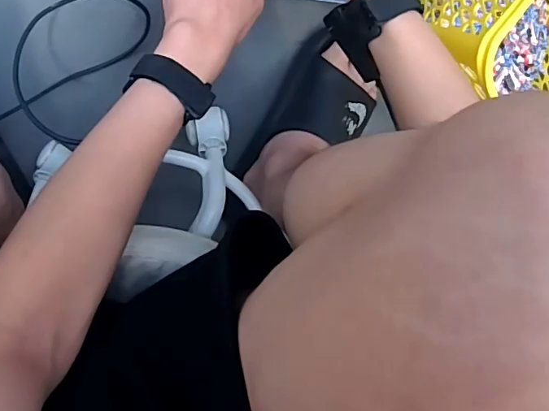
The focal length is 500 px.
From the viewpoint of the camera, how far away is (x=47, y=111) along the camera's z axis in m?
0.531

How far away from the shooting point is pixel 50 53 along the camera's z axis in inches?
19.77

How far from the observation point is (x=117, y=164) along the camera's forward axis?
1.023ft

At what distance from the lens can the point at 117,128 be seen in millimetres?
321

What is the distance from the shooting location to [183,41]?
0.360 metres
